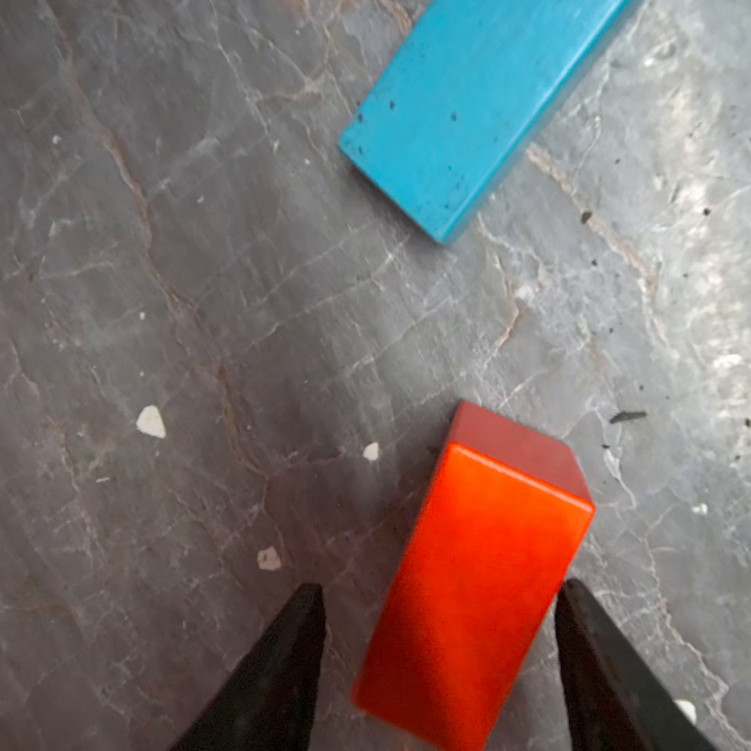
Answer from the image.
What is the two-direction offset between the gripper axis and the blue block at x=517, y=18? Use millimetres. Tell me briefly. It's 14 mm right and 103 mm up.
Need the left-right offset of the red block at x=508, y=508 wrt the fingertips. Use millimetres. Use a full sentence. Centering the tool tip on the red block at x=508, y=508 calls for a sideways translation of 12 mm right.
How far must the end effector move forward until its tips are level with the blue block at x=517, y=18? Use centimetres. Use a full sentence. Ignoring sideways offset, the blue block at x=517, y=18 is ahead of the fingertips along the gripper's axis by 3.8 cm.
